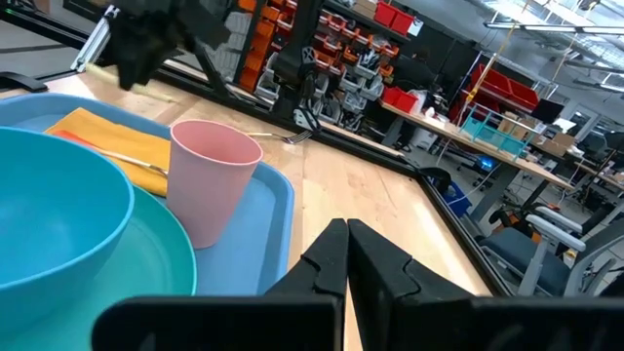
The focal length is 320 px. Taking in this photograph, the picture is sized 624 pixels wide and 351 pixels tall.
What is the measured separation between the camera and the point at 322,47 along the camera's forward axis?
2.087m

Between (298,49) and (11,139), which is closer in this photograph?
(11,139)

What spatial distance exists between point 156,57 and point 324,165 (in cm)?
35.7

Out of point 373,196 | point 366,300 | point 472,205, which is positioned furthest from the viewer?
point 472,205

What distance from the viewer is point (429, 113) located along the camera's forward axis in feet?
7.931

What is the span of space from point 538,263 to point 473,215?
5.255 feet

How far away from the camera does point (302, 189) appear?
0.511 m

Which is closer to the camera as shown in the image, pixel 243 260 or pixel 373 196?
pixel 243 260

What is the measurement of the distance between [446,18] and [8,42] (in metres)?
4.552

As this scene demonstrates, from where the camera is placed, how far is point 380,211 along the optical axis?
0.560 m

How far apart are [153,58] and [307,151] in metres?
0.352

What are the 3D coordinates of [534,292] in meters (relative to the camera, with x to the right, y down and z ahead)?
(1.075, 0.564, 1.515)

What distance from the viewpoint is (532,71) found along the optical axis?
14.179 feet

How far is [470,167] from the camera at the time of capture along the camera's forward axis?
371.3 cm

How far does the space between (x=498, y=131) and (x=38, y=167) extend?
283.1cm

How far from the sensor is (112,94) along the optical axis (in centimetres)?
51.6

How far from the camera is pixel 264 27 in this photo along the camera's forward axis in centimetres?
213.2

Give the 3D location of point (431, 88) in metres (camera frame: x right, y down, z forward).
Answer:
(0.932, -0.703, 2.486)

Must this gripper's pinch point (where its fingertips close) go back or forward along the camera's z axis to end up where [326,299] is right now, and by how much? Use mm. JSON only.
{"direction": "back", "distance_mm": 73}

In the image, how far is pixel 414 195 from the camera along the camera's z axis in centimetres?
69.6

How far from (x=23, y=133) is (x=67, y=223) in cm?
7.5

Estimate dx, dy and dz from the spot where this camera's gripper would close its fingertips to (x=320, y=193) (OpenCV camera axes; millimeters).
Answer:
(0, 9, 416)

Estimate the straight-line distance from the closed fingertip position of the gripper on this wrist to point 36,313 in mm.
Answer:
181

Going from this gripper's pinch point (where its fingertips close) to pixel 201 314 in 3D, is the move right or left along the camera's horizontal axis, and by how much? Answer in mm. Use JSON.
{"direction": "left", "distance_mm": 23}

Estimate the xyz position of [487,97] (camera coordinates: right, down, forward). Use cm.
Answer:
(199.6, -92.2, 360.4)

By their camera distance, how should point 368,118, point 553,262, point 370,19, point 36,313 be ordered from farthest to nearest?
point 368,118, point 370,19, point 553,262, point 36,313

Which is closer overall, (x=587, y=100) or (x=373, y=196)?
(x=373, y=196)
